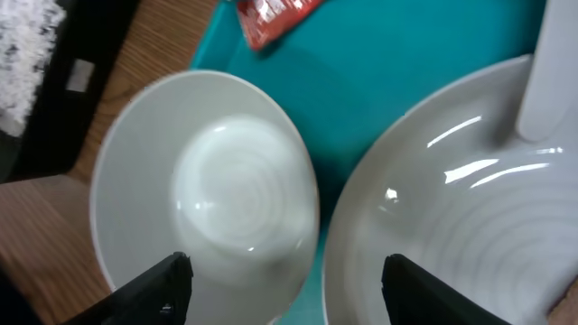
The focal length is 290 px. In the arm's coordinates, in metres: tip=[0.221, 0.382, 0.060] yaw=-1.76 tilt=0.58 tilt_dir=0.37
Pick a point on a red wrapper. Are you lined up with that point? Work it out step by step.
Red wrapper: pixel (269, 17)
Where the gripper would land: (314, 243)
Offset right in the picture: about -0.027 m
Offset up in the picture: about 0.115 m
Picture right, in the arm's axes = (cos(yaw), sin(yaw)) = (cos(-1.76), sin(-1.76)) = (-0.188, -0.982)
Picture up, in the arm's axes = (-sin(yaw), cos(yaw)) = (0.982, -0.188)
Move = offset right * picture right + offset up * picture up = -0.027 * (-0.188, -0.982) + 0.115 * (0.982, -0.188) = (0.118, 0.005) m
Goal = tip + move = (0.221, 0.382) + (0.118, 0.005) = (0.339, 0.387) m
Length of the move = sqrt(0.118^2 + 0.005^2) = 0.118 m
Lined up (within 0.02 m)? 0.118 >= 0.02, so no
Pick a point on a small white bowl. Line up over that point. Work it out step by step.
Small white bowl: pixel (203, 193)
Where the gripper would land: (314, 243)
Offset right in the picture: about -0.075 m
Offset up in the picture: about 0.019 m
Picture right, in the arm's axes = (cos(yaw), sin(yaw)) = (cos(-1.76), sin(-1.76)) = (-0.188, -0.982)
Picture up, in the arm's axes = (-sin(yaw), cos(yaw)) = (0.982, -0.188)
Move = offset right * picture right + offset up * picture up = -0.075 * (-0.188, -0.982) + 0.019 * (0.982, -0.188) = (0.033, 0.070) m
Goal = tip + move = (0.221, 0.382) + (0.033, 0.070) = (0.254, 0.452) m
Length of the move = sqrt(0.033^2 + 0.070^2) = 0.077 m
Already lined up (within 0.02 m)? 0.077 >= 0.02, so no
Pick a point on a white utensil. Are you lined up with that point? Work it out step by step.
White utensil: pixel (553, 84)
Where the gripper would land: (314, 243)
Offset right in the picture: about 0.086 m
Offset up in the picture: about 0.062 m
Picture right, in the arm's axes = (cos(yaw), sin(yaw)) = (cos(-1.76), sin(-1.76)) = (-0.188, -0.982)
Picture up, in the arm's axes = (-sin(yaw), cos(yaw)) = (0.982, -0.188)
Move = offset right * picture right + offset up * picture up = 0.086 * (-0.188, -0.982) + 0.062 * (0.982, -0.188) = (0.045, -0.096) m
Goal = tip + move = (0.221, 0.382) + (0.045, -0.096) = (0.266, 0.286) m
Length of the move = sqrt(0.045^2 + (-0.096)^2) = 0.106 m
Lined up (within 0.02 m)? 0.106 >= 0.02, so no
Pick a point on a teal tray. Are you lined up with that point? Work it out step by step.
Teal tray: pixel (376, 51)
Where the gripper would land: (314, 243)
Offset right in the picture: about 0.025 m
Offset up in the picture: about 0.095 m
Picture right, in the arm's axes = (cos(yaw), sin(yaw)) = (cos(-1.76), sin(-1.76)) = (-0.188, -0.982)
Picture up, in the arm's axes = (-sin(yaw), cos(yaw)) = (0.982, -0.188)
Move = offset right * picture right + offset up * picture up = 0.025 * (-0.188, -0.982) + 0.095 * (0.982, -0.188) = (0.089, -0.042) m
Goal = tip + move = (0.221, 0.382) + (0.089, -0.042) = (0.310, 0.340) m
Length of the move = sqrt(0.089^2 + (-0.042)^2) = 0.098 m
Lined up (within 0.02 m)? 0.098 >= 0.02, so no
